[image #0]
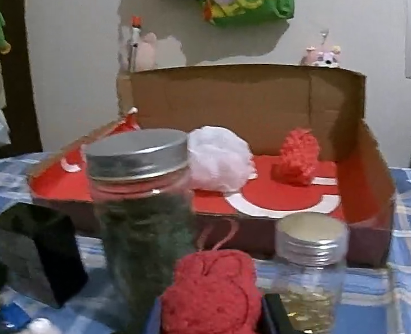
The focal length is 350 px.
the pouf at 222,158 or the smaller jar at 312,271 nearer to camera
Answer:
the smaller jar
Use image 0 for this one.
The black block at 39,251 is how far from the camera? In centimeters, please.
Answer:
21.6 cm
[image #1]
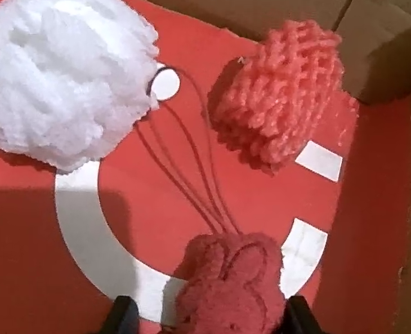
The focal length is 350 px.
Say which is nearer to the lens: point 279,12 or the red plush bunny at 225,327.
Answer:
the red plush bunny at 225,327
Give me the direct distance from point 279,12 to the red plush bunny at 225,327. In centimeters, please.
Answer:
19.5 cm
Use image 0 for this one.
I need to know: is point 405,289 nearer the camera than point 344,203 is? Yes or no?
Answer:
yes
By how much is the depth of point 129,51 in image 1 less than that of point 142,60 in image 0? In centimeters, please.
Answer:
123.1 cm
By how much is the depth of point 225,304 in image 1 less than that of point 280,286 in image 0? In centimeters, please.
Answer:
7.4 cm
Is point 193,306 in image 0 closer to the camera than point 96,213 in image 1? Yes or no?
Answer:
yes
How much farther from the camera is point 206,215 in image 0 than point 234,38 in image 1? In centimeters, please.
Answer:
4.0 cm
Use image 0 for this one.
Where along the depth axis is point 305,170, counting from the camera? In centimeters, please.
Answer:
40.4 cm
